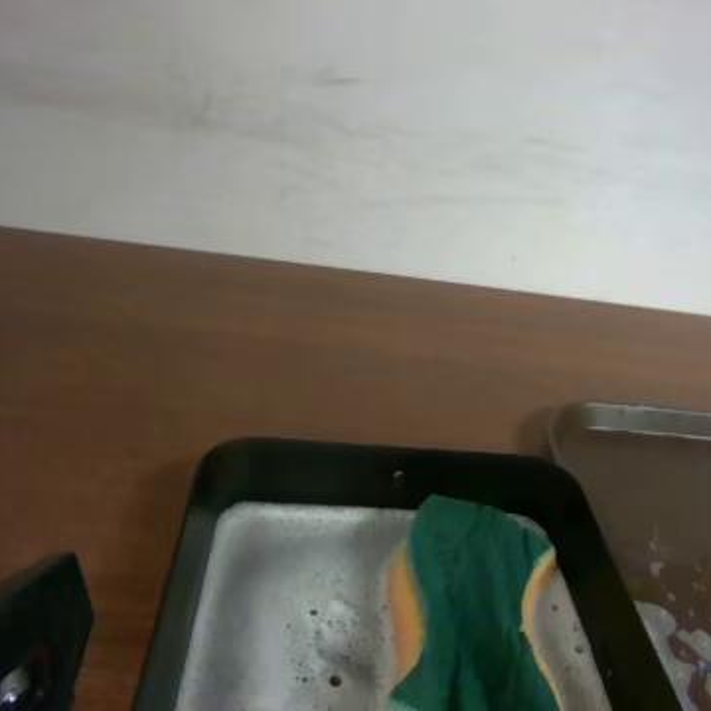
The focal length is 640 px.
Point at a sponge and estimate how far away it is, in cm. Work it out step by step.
Location: (474, 563)
Edges: (390, 603), (536, 603)
Size in pixels = 536 − 390 = 146 px
Actual size ≈ 6.1 cm
Depth = focal length × actual size ÷ size in pixels = 640 × 6.1 ÷ 146 = 26.7 cm
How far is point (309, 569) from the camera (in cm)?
29.8
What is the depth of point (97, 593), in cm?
27.5
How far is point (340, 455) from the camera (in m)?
0.332
